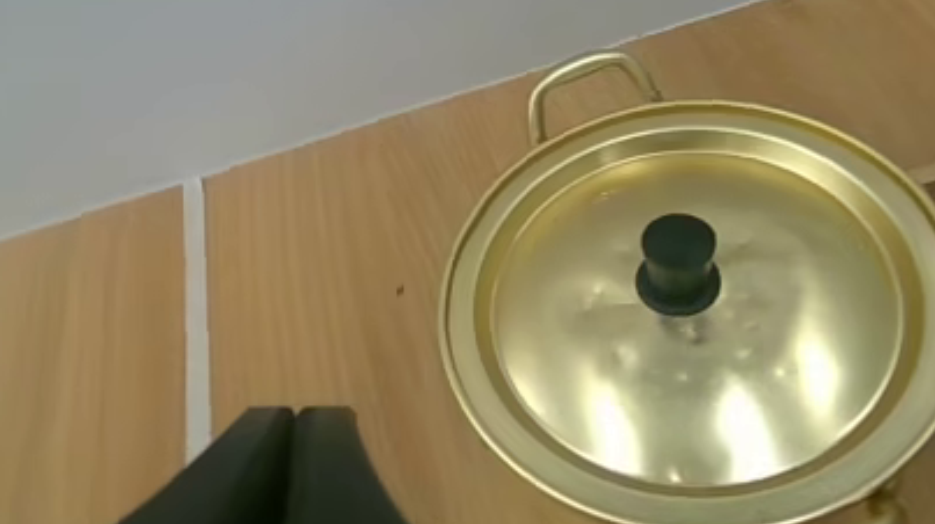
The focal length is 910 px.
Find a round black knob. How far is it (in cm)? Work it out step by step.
Pixel: (680, 279)
Edges: (678, 214), (678, 314)
Size in pixels = 314 − 214 = 100 px
True size ≈ 3.3 cm
Distance from the camera = focal length × true size / size in pixels = 910 × 3.3 / 100 = 30.0 cm
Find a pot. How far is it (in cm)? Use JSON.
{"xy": [711, 318], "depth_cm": 29.3}
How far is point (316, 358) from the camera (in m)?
0.418
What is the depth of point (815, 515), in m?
0.244
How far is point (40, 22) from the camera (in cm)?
42.3
